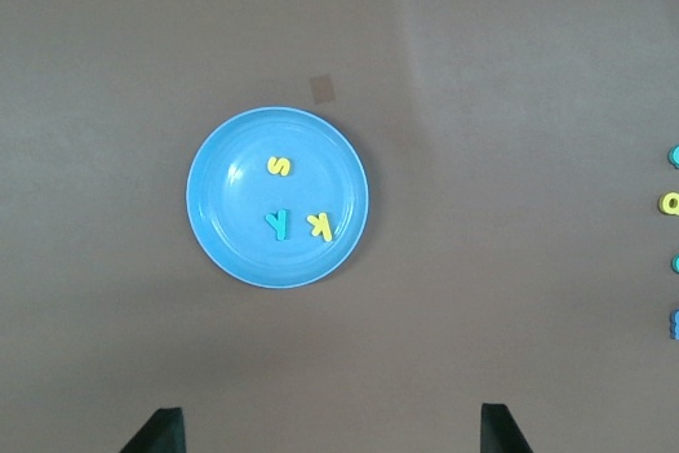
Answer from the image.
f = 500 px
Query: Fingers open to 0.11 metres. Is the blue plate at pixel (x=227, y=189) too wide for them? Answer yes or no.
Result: yes
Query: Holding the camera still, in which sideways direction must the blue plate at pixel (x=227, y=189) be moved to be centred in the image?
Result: right
